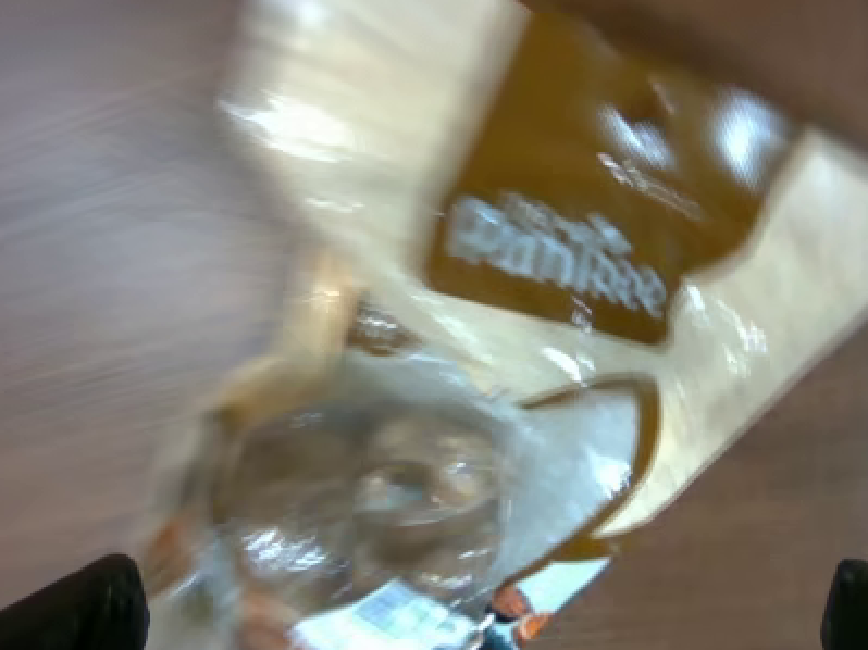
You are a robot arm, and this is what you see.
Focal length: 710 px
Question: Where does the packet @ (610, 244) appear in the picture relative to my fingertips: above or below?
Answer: Above.

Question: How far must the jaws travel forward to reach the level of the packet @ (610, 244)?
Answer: About 4.2 inches.

